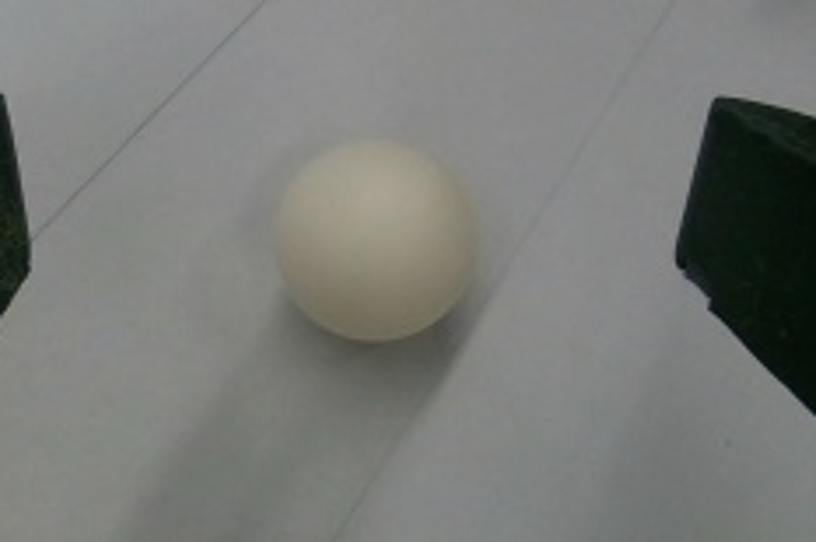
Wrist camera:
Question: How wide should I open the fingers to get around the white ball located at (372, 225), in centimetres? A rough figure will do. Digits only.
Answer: 4

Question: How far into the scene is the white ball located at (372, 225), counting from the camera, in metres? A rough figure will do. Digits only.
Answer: 0.14

